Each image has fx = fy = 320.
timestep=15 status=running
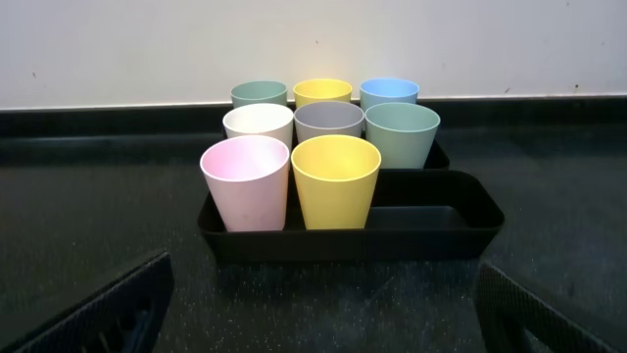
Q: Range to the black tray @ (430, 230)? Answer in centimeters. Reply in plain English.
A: 27.6 cm from the camera.
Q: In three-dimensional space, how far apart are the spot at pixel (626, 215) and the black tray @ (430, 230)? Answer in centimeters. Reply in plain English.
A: Best guess: 25.5 cm.
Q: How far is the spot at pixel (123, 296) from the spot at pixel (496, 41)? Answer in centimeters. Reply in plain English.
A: Estimated: 62.4 cm.
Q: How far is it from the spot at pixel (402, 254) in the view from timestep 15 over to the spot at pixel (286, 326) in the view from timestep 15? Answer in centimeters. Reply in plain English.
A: I get 12.3 cm.
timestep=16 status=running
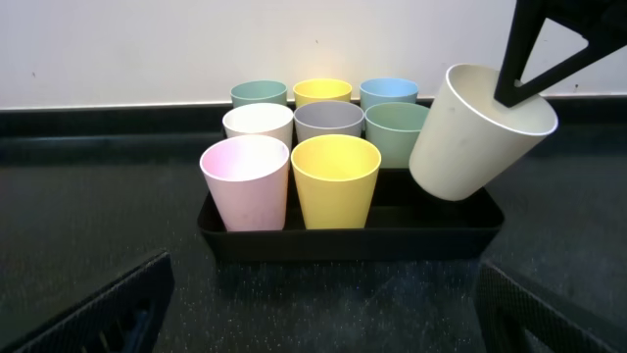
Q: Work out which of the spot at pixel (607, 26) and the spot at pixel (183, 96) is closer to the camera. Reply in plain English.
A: the spot at pixel (607, 26)
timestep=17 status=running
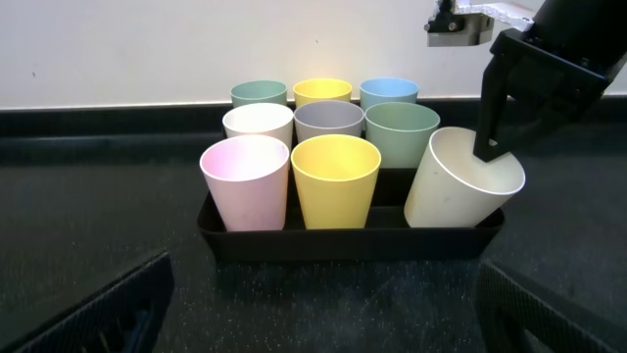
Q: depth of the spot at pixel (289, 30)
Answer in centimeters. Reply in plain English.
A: I'd estimate 51.4 cm.
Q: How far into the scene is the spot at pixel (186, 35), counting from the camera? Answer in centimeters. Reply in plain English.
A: It's roughly 51.7 cm from the lens.
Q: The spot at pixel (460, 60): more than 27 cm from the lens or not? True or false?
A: true
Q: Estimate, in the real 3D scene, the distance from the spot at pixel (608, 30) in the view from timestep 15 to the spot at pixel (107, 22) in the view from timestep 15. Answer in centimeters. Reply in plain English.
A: My estimate is 81.4 cm.
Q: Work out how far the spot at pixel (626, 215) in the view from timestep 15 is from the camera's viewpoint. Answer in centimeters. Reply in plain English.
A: Depth: 34.8 cm.
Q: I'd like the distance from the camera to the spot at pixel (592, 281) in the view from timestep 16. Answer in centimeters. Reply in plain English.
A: Estimated at 27.9 cm.
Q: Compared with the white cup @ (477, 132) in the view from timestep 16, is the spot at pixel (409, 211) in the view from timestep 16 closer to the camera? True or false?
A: false
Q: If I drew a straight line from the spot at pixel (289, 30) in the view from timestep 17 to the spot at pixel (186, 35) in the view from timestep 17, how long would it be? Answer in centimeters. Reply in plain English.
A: About 16.9 cm, straight-line.
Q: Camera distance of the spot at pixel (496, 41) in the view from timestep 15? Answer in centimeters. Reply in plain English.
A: It's about 52.2 cm away.
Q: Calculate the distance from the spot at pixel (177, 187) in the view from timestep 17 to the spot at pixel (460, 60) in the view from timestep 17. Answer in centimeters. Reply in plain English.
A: Around 49.7 cm.
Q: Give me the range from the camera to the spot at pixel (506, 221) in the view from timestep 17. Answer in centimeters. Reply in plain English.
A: About 34.7 cm from the camera.
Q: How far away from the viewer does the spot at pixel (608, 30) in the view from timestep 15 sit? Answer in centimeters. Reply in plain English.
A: It's about 51.5 cm away.
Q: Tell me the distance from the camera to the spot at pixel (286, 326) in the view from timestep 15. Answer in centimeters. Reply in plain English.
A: It's 25.3 cm away.
